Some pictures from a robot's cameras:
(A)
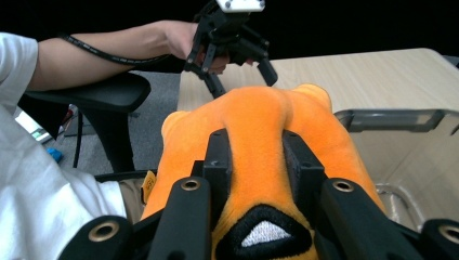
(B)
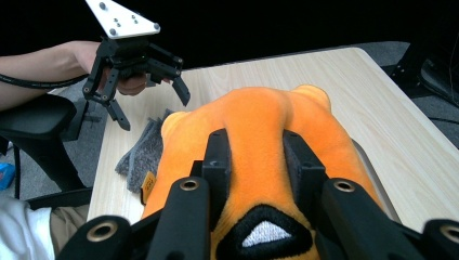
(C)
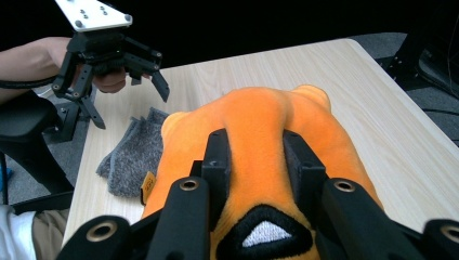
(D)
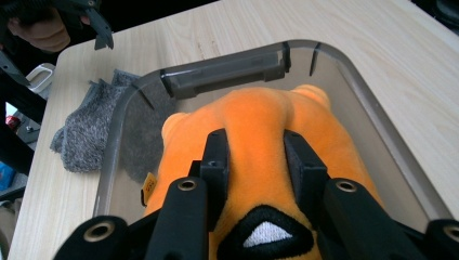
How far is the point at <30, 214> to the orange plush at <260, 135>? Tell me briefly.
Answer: Around 32.3 cm, point to point.
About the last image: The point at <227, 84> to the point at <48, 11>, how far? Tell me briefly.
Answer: About 23.9 cm apart.
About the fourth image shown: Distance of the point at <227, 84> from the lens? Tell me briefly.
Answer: Somewhere near 19.2 cm.
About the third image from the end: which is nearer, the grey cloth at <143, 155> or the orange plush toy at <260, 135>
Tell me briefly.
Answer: The orange plush toy, by the look of it.
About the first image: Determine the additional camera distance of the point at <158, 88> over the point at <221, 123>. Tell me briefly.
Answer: 148.9 cm behind.
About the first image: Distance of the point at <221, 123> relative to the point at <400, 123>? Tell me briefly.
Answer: Estimated: 23.9 cm.
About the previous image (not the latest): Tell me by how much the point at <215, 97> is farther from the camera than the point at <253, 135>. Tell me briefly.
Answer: Roughly 36.7 cm farther from the camera.
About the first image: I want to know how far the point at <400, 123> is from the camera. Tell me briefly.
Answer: Its depth is about 26.2 cm.
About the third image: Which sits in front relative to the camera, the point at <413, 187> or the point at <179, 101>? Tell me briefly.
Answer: the point at <413, 187>
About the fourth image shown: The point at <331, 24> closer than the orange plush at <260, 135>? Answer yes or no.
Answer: No
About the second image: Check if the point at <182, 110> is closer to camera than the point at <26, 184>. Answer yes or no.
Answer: Yes
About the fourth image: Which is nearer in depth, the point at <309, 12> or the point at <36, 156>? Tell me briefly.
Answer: Closer: the point at <36, 156>
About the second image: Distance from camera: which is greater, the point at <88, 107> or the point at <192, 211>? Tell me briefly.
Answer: The point at <88, 107>.
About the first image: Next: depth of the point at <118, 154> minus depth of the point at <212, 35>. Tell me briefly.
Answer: 24.9 cm behind.
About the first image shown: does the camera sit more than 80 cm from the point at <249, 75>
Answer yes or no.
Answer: No
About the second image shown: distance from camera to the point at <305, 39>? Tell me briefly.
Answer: 114.7 cm, roughly.
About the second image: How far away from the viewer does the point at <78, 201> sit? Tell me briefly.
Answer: Somewhere near 56.5 cm.
